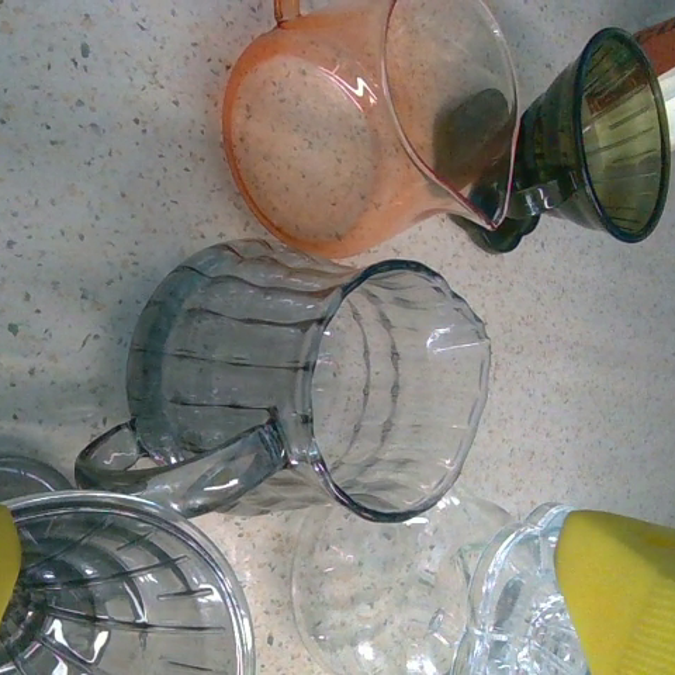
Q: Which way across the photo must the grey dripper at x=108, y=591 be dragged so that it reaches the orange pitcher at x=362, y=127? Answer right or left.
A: Right.
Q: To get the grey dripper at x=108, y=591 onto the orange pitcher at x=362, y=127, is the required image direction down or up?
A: Up.
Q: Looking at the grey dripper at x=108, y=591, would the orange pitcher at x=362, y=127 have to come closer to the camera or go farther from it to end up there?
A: Closer.
